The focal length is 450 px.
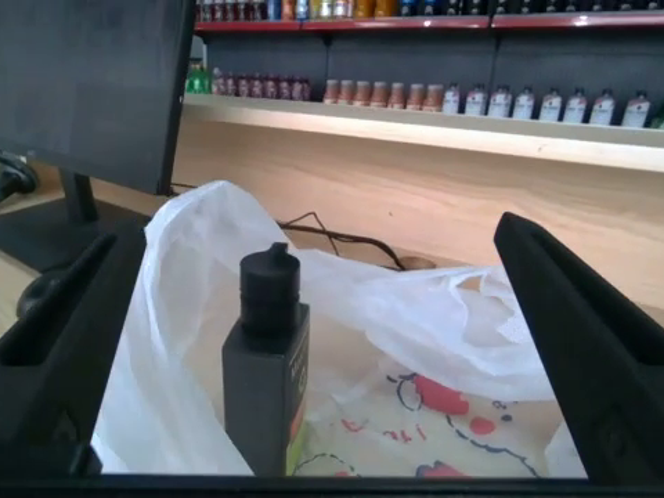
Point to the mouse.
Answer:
[43, 293]

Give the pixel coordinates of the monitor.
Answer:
(79,83)

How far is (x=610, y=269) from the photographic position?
1.539 ft

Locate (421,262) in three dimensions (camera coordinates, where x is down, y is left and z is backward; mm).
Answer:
(15, -103, -541)

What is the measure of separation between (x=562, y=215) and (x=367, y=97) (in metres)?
1.618

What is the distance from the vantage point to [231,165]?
2.145 ft

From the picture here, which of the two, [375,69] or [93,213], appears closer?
[93,213]

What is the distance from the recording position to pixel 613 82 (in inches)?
67.07

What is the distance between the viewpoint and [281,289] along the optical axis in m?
0.211

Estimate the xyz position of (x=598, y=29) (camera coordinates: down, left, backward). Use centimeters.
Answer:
(-74.0, -89.1, -159.3)

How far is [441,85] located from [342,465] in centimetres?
195.0

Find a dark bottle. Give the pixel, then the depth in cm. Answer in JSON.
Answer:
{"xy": [267, 367], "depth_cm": 20.9}

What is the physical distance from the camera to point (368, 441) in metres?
0.269

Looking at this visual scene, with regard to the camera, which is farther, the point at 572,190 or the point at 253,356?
the point at 572,190

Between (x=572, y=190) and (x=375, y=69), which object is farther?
(x=375, y=69)

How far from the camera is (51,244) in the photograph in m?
0.489

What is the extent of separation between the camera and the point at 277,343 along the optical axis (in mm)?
212

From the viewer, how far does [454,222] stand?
526 millimetres

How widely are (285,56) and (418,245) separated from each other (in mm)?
1772

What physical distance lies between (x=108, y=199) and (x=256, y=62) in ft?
5.477

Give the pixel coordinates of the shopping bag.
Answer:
(403, 311)
